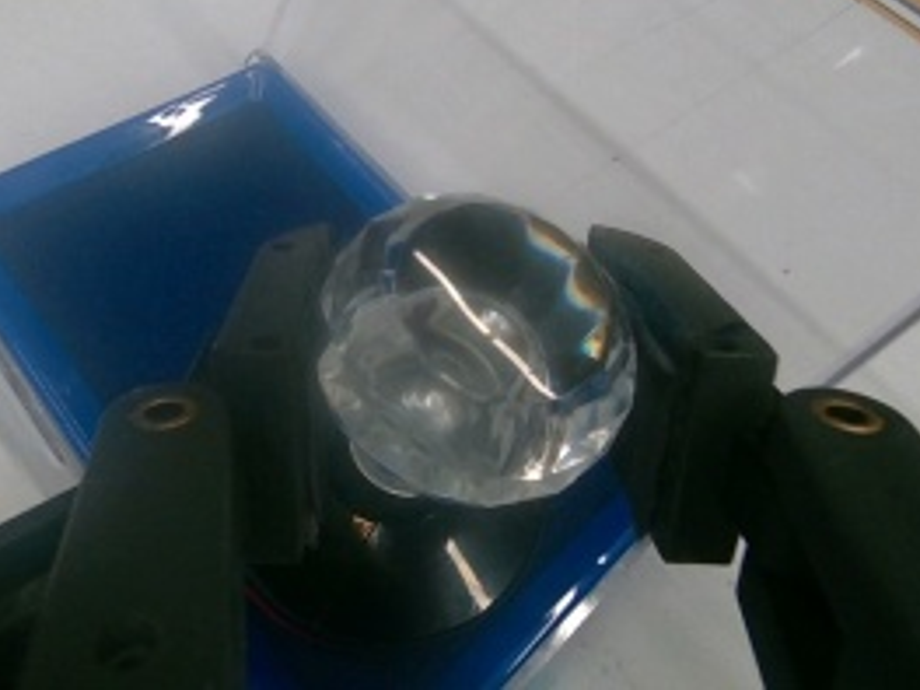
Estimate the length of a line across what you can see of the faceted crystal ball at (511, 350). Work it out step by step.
True span ≈ 3.3 cm
Endpoints: (327, 350), (631, 350)
Apparent span = 631 - 327 = 304 px
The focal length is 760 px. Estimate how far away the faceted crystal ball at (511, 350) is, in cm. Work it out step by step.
Depth = focal length × true span / apparent span = 760 × 3.3 / 304 = 8.2 cm
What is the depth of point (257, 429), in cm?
7.7
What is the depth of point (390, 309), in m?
0.083
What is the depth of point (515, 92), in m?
0.219
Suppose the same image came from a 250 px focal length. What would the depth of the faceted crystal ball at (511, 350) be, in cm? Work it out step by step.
Depth = focal length × true span / apparent span = 250 × 3.3 / 304 = 2.7 cm
